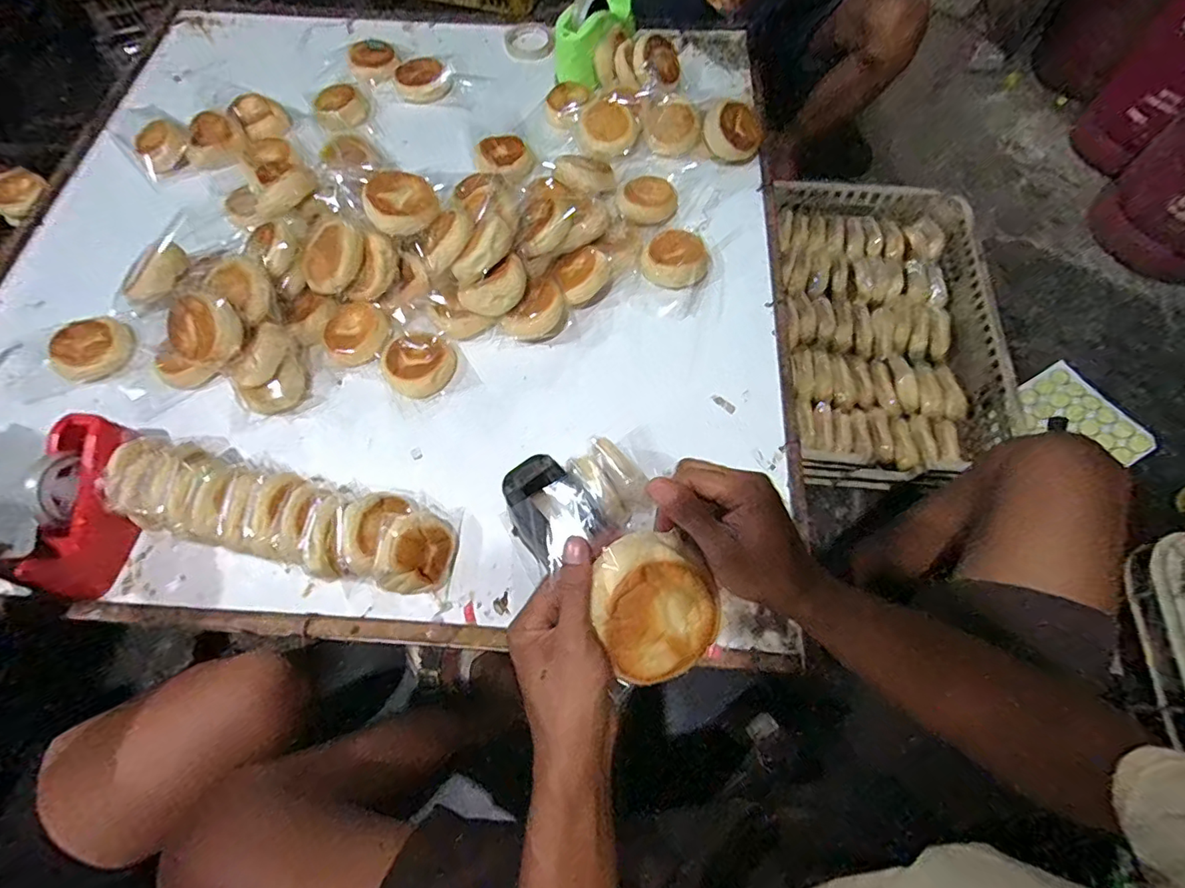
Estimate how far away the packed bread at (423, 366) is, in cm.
73.7
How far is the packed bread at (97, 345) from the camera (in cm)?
76.0
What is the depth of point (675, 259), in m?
0.774
